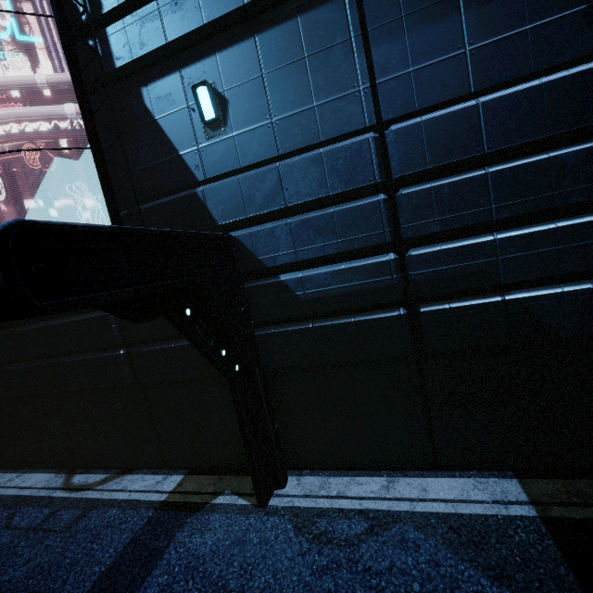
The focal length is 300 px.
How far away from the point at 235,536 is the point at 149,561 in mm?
1409

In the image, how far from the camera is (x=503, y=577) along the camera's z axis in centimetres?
358

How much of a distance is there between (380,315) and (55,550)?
7.24 metres

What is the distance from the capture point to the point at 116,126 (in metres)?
5.55

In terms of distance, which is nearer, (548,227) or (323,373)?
(548,227)

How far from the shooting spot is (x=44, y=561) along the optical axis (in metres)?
5.22

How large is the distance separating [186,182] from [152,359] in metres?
3.75

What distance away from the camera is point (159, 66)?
5.46 meters

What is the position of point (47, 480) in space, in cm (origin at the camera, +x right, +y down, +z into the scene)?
(-648, 479, 772)

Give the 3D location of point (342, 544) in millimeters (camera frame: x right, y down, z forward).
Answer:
(681, 3680, 4402)

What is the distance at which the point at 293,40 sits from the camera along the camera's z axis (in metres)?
4.80

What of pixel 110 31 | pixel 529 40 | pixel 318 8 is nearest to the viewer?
pixel 529 40

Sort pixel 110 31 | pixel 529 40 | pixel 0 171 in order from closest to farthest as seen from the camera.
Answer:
pixel 529 40 < pixel 110 31 < pixel 0 171

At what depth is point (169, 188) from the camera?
5.82 m

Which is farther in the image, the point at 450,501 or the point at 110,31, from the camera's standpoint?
the point at 110,31

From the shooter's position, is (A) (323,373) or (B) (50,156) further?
(B) (50,156)

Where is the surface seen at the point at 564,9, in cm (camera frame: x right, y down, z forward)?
(352, -376, 389)

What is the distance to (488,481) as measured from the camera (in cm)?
495

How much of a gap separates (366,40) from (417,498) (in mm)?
7470

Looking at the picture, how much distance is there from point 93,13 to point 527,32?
7.15m

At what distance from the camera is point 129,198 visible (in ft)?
20.0

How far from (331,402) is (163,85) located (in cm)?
672

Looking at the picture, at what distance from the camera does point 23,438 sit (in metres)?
8.30
